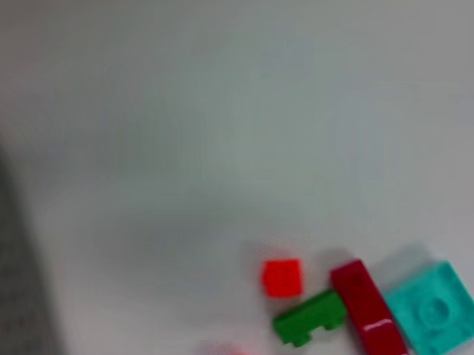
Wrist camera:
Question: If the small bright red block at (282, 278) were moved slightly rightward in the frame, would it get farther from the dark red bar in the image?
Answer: no

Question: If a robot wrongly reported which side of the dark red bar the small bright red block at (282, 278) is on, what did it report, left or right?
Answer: right

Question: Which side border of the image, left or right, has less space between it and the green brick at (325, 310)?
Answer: right

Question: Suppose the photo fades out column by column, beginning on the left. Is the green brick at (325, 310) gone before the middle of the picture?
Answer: no

